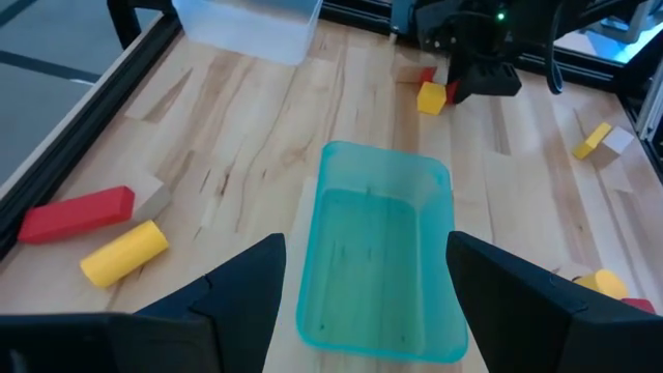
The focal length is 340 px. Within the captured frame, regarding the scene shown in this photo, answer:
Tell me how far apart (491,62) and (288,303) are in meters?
0.346

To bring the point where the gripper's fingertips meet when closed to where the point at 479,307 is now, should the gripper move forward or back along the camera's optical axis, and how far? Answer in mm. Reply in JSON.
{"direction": "back", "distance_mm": 23}

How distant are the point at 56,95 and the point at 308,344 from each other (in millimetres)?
1738

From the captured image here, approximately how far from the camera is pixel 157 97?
40.6 centimetres

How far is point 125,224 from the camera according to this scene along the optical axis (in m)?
0.312

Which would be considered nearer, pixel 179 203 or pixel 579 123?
pixel 179 203

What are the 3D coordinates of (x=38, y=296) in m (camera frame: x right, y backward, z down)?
(-0.238, -0.268, 0.086)

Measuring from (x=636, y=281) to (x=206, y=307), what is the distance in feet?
1.608

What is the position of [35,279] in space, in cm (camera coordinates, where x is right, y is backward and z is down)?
(-24.7, -27.4, 7.4)

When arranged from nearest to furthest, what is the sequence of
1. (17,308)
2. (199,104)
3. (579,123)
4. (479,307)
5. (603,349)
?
(603,349)
(479,307)
(17,308)
(199,104)
(579,123)

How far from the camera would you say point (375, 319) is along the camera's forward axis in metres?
0.304

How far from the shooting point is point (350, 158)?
34.0 cm

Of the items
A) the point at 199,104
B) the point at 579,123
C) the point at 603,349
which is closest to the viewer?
the point at 603,349

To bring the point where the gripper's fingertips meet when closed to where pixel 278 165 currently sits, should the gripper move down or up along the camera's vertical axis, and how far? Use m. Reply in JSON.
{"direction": "up", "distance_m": 0.047}

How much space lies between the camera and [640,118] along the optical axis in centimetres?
54.0

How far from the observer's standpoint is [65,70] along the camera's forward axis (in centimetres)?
152.5

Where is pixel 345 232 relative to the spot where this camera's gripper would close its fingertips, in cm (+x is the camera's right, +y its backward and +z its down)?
(0.1, -23.9, 2.5)

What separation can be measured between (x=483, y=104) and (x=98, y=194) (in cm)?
50.1

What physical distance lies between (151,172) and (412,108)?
0.341m

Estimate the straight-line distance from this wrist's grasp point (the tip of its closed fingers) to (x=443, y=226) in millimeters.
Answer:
222

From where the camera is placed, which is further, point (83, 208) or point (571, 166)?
point (571, 166)

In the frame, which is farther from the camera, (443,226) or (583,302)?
(443,226)

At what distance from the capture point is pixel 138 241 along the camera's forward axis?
27.9 cm

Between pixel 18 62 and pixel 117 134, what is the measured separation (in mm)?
1725

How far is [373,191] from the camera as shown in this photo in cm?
38.1

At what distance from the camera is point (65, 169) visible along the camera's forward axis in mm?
325

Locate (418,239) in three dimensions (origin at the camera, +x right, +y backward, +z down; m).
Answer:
(0.088, -0.357, 0.053)
